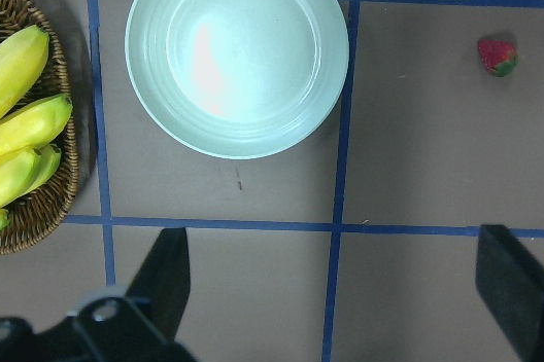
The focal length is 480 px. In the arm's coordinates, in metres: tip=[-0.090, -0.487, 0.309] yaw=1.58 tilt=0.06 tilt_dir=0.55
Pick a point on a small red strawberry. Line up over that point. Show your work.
Small red strawberry: pixel (499, 55)
Spot straight below the gripper: (306, 78)
Offset right in the image ≈ 0.170 m
Offset up in the image ≈ 0.022 m
Image right, in the arm's axes = (cos(yaw), sin(yaw)) = (cos(1.58), sin(1.58)) = (-0.009, 1.000)
Image up, in the arm's axes = (-sin(yaw), cos(yaw)) = (-1.000, -0.009)
Move = offset right × image right + offset up × image up = 0.170 × (-0.009, 1.000) + 0.022 × (-1.000, -0.009) = (-0.024, 0.170) m
Goal = tip + move = (-0.090, -0.487) + (-0.024, 0.170) = (-0.114, -0.317) m
Length of the move = √((-0.024)² + 0.170²) = 0.172 m
Lined up before the move (within 0.02 m)? 0.172 ≥ 0.02, so no
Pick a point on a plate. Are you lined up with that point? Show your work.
Plate: pixel (238, 44)
Spot straight below the gripper: (306, 78)
Offset right in the image ≈ -0.063 m
Offset up in the image ≈ 0.033 m
Image right, in the arm's axes = (cos(yaw), sin(yaw)) = (cos(1.58), sin(1.58)) = (-0.009, 1.000)
Image up, in the arm's axes = (-sin(yaw), cos(yaw)) = (-1.000, -0.009)
Move = offset right × image right + offset up × image up = -0.063 × (-0.009, 1.000) + 0.033 × (-1.000, -0.009) = (-0.032, -0.063) m
Goal = tip + move = (-0.090, -0.487) + (-0.032, -0.063) = (-0.122, -0.550) m
Length of the move = √((-0.032)² + (-0.063)²) = 0.071 m
Lined up (within 0.02 m)? 0.071 ≥ 0.02, so no
